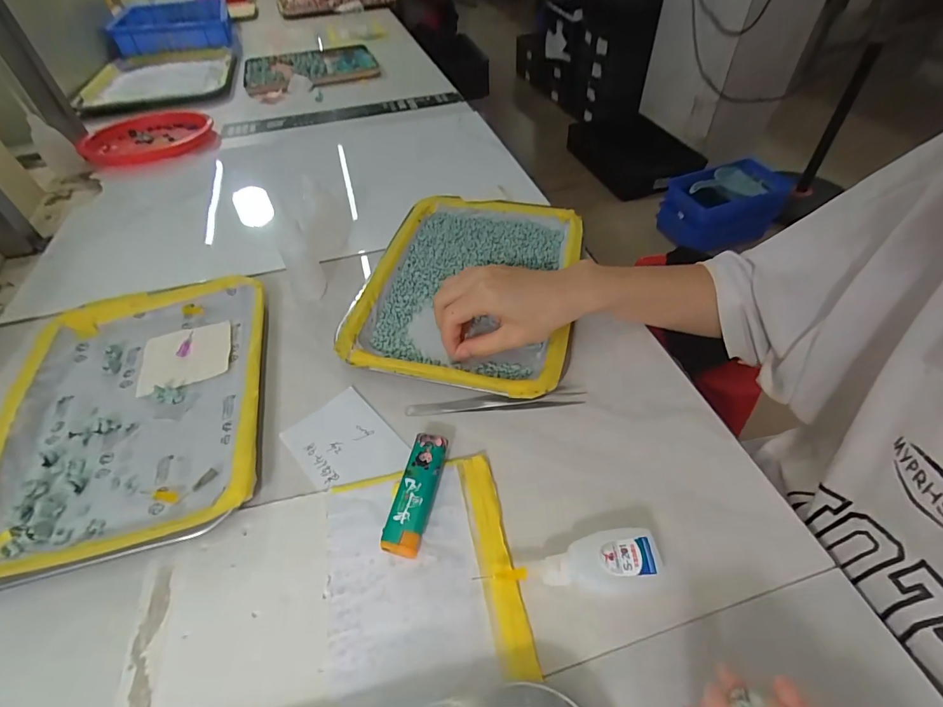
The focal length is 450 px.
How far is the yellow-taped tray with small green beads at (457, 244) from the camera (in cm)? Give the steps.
Edges: (339, 323), (566, 361)
Physical size ≈ 22.1 cm
Size in pixels = √((566 − 339)² + (361 − 323)²) = 230 px
Distance from the camera = focal length × physical size / size in pixels = 450 × 22.1 / 230 = 43.2 cm
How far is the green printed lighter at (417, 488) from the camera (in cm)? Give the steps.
Edges: (436, 435), (395, 555)
Physical size ≈ 8.2 cm
Size in pixels = √((436 − 395)² + (555 − 435)²) = 127 px
Distance from the camera = focal length × physical size / size in pixels = 450 × 8.2 / 127 = 29.1 cm
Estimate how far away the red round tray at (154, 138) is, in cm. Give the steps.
Edges: (76, 150), (213, 123)
Physical size ≈ 22.5 cm
Size in pixels = √((213 − 76)² + (150 − 123)²) = 140 px
Distance from the camera = focal length × physical size / size in pixels = 450 × 22.5 / 140 = 72.3 cm
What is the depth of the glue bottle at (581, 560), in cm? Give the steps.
Edges: (500, 578), (658, 552)
Physical size ≈ 9.2 cm
Size in pixels = √((658 − 500)² + (578 − 552)²) = 160 px
Distance from the camera = focal length × physical size / size in pixels = 450 × 9.2 / 160 = 25.9 cm
